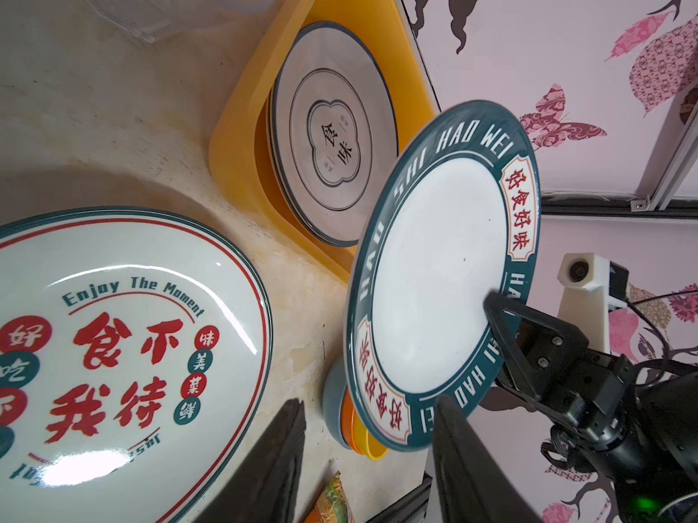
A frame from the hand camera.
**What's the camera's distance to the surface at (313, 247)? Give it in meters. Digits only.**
0.217

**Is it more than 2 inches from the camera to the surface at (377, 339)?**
yes

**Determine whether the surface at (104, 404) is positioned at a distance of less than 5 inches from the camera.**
no

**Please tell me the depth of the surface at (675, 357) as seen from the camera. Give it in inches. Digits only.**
23.9

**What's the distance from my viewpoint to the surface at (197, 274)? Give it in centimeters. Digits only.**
21.0

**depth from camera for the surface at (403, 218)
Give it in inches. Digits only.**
5.9

